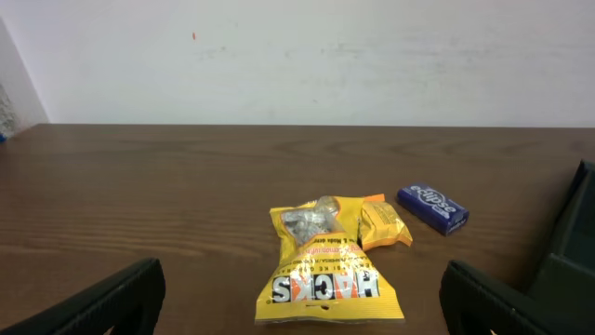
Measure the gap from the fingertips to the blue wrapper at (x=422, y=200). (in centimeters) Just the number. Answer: 30.2
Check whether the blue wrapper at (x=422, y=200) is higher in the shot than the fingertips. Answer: yes
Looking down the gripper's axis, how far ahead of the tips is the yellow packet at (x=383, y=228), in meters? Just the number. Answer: 0.186
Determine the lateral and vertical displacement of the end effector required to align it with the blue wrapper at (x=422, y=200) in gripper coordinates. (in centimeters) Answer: right 14.6, down 12.1
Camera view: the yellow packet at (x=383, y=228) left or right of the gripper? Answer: right
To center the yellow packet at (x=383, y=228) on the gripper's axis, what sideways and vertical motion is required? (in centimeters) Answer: right 8.8, down 12.4
